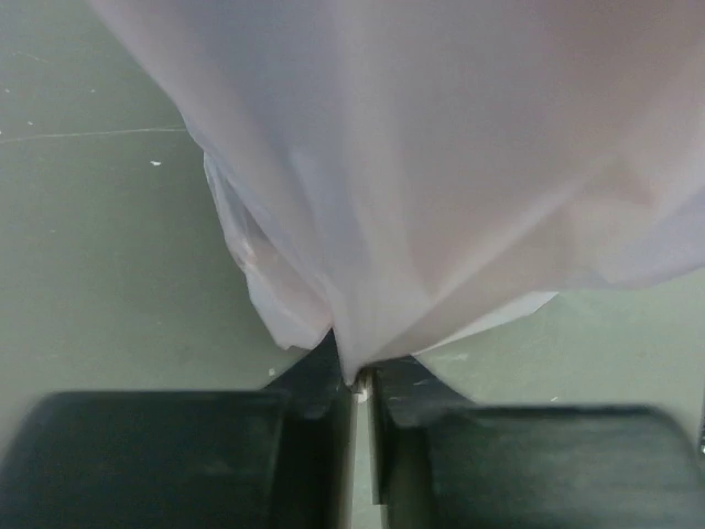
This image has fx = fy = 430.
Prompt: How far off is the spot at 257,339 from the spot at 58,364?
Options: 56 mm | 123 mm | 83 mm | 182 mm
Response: 123 mm

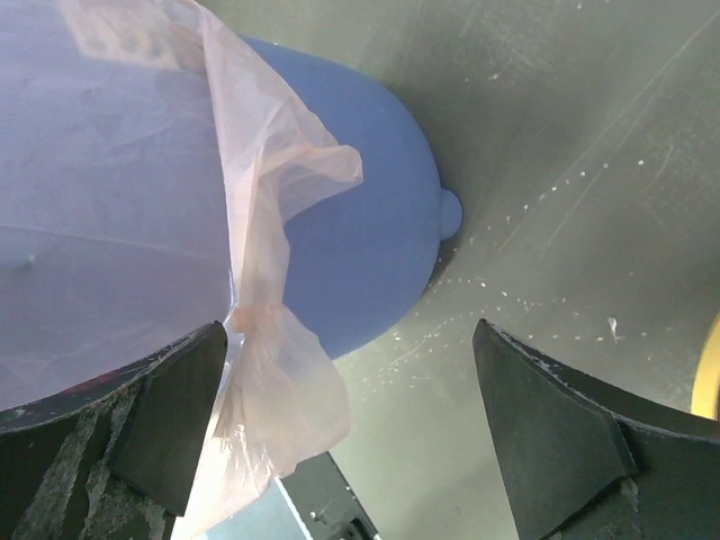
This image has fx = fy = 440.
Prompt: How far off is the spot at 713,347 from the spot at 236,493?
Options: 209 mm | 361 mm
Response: 209 mm

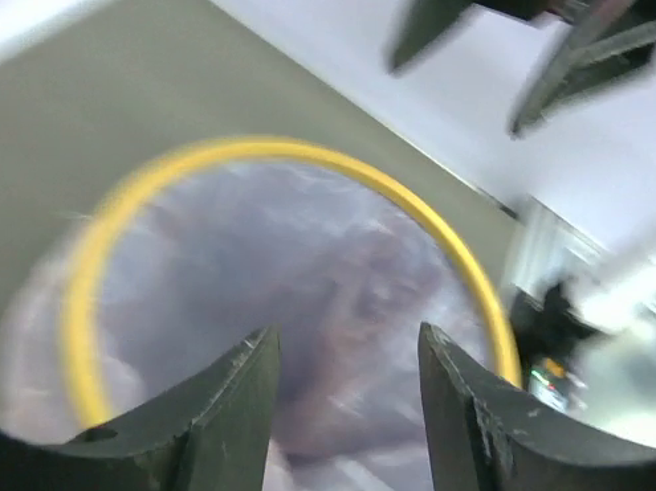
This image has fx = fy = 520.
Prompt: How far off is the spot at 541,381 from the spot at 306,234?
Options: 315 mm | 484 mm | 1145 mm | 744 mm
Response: 484 mm

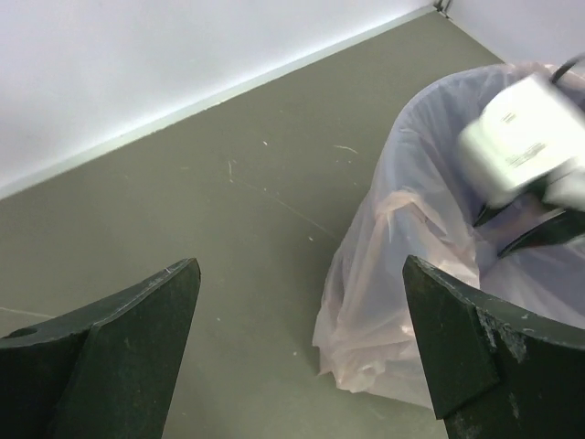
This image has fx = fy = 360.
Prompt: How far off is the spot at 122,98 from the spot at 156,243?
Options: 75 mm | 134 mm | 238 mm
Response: 238 mm

